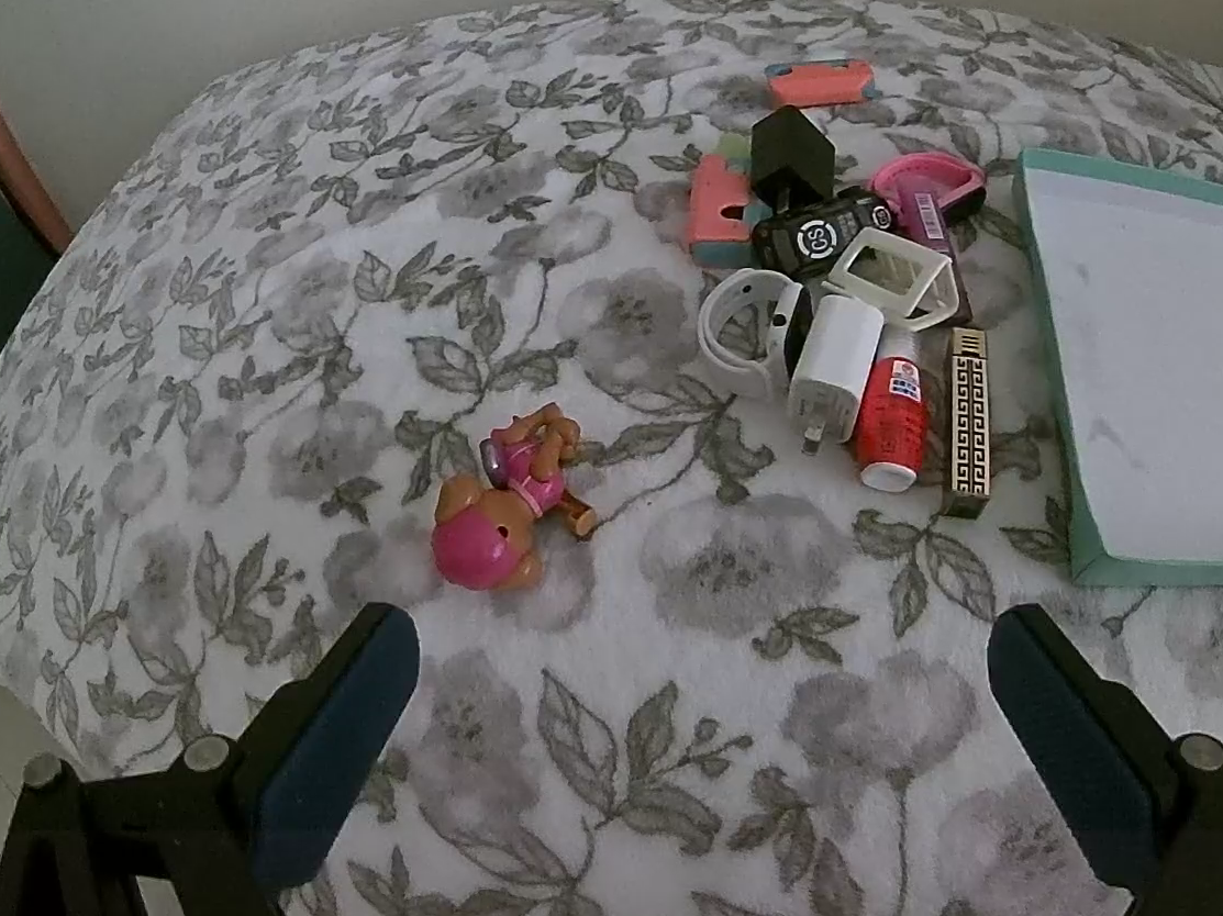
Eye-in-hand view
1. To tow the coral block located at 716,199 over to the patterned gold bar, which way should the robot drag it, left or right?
Right
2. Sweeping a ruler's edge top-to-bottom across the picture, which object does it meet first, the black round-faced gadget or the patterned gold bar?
The black round-faced gadget
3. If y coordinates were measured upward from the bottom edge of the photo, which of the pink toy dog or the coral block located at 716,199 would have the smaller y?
The pink toy dog
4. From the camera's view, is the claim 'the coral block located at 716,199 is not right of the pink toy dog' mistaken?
Yes
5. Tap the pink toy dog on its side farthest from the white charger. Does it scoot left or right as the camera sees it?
Right
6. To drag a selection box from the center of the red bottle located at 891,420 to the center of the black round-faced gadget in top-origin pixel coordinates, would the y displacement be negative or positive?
Negative
